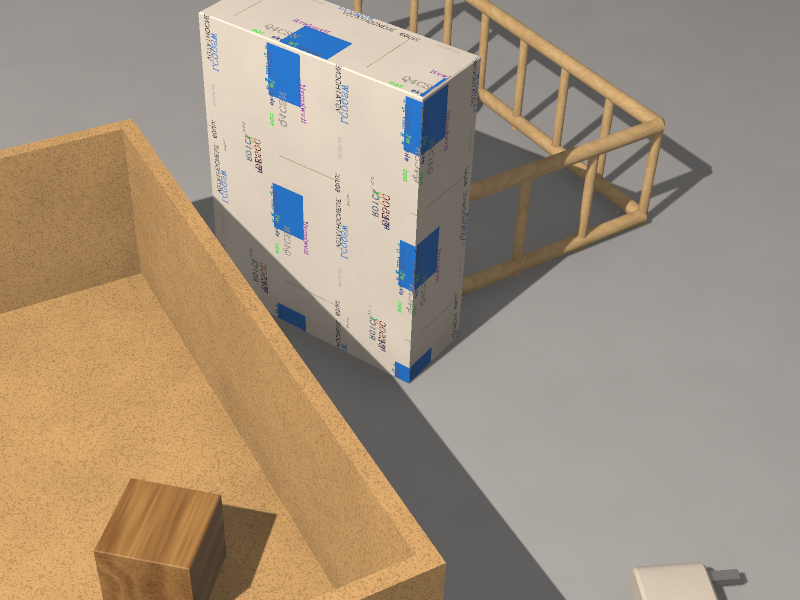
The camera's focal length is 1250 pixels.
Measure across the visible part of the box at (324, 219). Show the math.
Actual span ~ 21.5 cm
Edges: (315, 335), (342, 7)
Span in the image = sqrt((342 - 315)**2 + (335 - 7)**2) = 329 px
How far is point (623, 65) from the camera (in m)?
1.119
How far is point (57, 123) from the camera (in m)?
1.015
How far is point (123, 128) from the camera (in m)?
0.791
